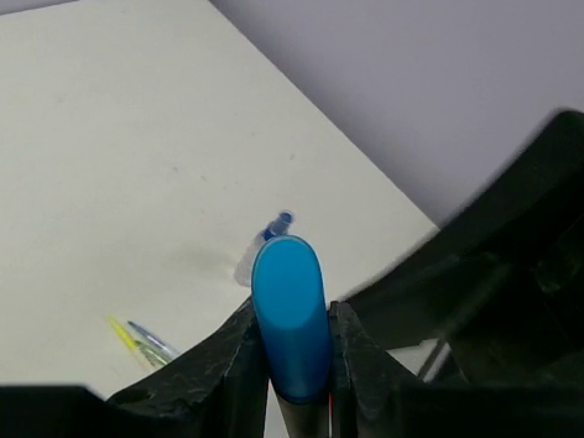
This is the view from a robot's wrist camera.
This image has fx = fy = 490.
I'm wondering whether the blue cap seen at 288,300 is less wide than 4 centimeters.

yes

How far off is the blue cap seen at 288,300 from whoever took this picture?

The blue cap seen at 288,300 appears at a camera distance of 10.6 centimeters.

